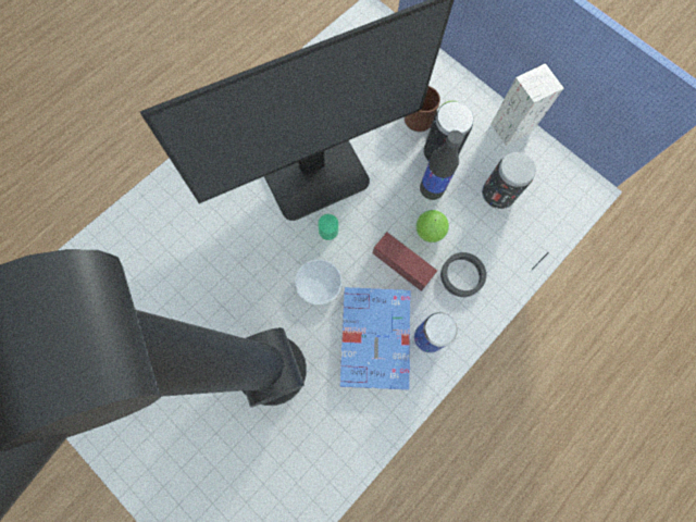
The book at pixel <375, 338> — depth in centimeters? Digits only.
103.2

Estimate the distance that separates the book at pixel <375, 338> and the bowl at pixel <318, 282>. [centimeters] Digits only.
17.8

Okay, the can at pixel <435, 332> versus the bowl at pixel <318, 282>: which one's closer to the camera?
can

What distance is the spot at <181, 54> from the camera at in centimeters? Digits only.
236.6

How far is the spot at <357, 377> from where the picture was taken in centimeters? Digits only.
100.8

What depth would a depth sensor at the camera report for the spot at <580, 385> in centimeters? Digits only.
198.2

